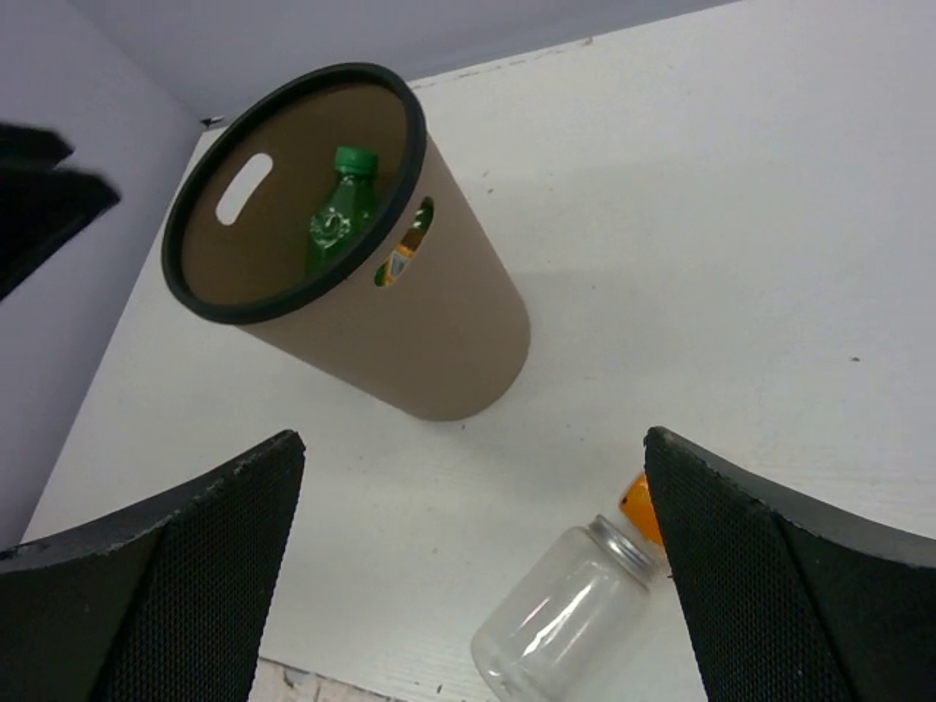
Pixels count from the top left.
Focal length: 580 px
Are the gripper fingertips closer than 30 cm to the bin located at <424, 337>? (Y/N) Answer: Y
